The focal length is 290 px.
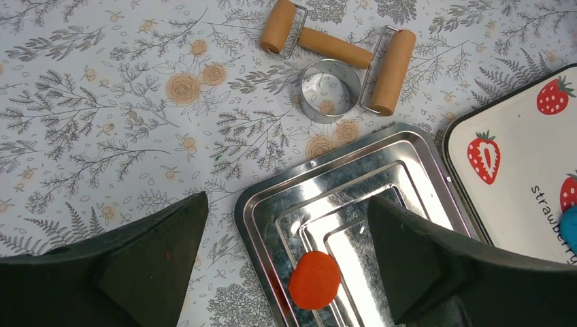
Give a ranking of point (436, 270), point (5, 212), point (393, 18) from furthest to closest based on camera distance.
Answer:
point (393, 18) → point (5, 212) → point (436, 270)

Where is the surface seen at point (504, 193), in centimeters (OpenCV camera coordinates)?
(27.6, 3.5, 37.3)

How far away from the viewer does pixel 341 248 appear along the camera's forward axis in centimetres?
34.4

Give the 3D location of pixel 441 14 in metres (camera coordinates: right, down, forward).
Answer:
(0.209, -0.209, 0.399)

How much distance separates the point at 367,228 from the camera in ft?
1.149

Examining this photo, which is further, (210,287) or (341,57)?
(341,57)

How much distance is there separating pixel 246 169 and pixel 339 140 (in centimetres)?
11.9

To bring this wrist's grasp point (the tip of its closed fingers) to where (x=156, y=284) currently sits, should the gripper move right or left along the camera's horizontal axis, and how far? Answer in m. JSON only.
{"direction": "left", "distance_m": 0.042}

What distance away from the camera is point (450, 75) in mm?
388

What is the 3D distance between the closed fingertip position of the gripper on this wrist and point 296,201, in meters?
0.198

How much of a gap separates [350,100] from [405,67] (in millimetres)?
77

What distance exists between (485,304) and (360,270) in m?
0.300

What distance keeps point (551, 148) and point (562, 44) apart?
15.6cm

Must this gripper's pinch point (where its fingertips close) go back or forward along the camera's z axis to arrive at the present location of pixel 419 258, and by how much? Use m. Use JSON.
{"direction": "back", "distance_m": 0.058}

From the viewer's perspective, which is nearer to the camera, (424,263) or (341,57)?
(424,263)

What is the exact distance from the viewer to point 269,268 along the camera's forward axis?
33.0 centimetres

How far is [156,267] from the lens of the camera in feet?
0.320

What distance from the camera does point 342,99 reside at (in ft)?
1.208

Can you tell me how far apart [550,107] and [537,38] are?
0.335 ft

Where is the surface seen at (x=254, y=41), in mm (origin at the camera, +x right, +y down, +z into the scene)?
(-45, -157, 366)

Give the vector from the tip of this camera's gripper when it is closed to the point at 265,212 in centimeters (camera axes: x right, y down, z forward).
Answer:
(-2.6, 3.4, 19.1)

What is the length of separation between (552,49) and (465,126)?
0.186m

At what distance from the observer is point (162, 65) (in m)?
0.351

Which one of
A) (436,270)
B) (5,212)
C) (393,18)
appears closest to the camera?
(436,270)

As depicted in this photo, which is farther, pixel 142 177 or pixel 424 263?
pixel 142 177

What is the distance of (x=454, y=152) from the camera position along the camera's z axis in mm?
372

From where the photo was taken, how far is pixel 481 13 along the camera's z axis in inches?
15.96
